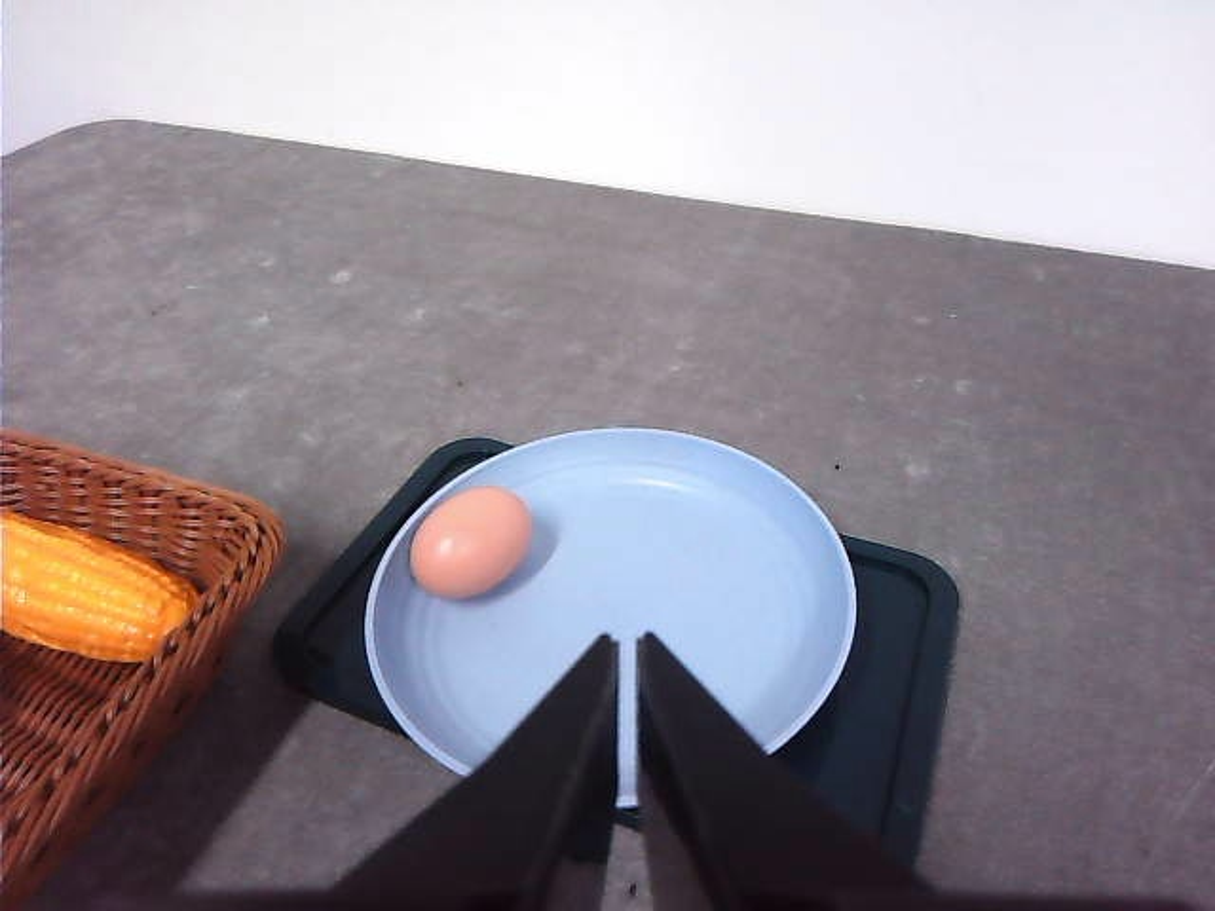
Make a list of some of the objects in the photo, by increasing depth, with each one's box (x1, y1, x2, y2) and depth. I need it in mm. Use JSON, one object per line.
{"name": "black tray", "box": [273, 438, 959, 864], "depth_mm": 326}
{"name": "yellow corn cob", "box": [0, 511, 196, 662], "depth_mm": 334}
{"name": "brown wicker basket", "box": [0, 429, 283, 907], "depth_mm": 338}
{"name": "orange egg", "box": [410, 486, 532, 600], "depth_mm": 358}
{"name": "light blue plate", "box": [364, 429, 856, 774], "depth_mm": 398}

